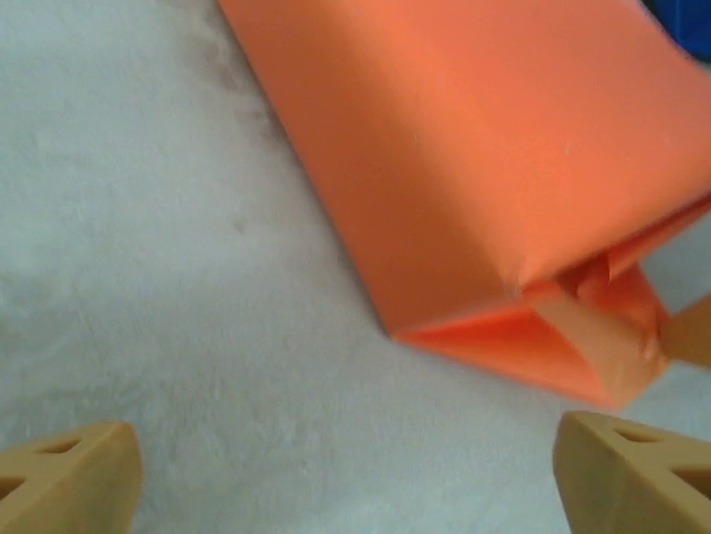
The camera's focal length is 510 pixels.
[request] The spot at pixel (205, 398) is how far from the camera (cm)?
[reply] 16.7 cm
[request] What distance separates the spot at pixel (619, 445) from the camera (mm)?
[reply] 78 mm
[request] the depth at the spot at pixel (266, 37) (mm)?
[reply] 196 mm
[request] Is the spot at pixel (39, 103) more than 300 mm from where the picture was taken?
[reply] no
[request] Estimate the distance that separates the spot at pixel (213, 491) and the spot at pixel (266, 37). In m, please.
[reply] 0.165 m
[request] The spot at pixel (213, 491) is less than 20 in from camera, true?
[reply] yes
